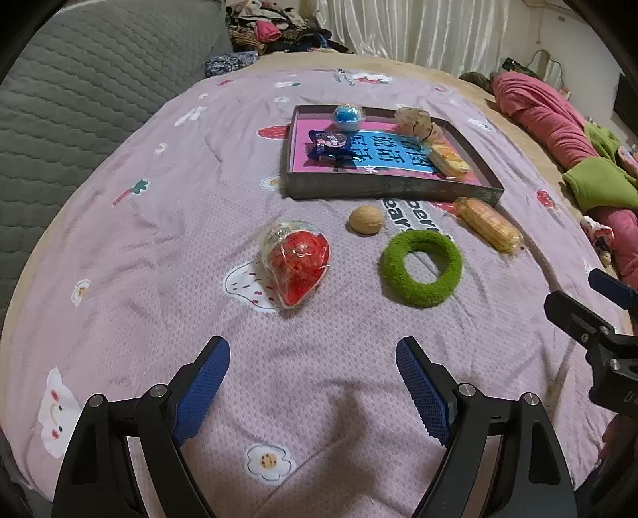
### How far back from the lens is pixel column 159, row 137?
37.1cm

### how far away is the tray at column 391, row 187 from the camera in this shot
27.1cm

### Report the depth value at the red wrapped toy at column 297, row 261.
17.3cm

### Along the viewing direction, how far away is the purple bedspread at column 160, row 247?
22.4cm

### Work out how far pixel column 166, row 363 is from the camera's viewpoint.
15.8cm

### Estimate the distance between the camera and pixel column 285, row 233.
18.0cm

### how far away is pixel column 296, row 115 from the camera in this shot
36.7cm

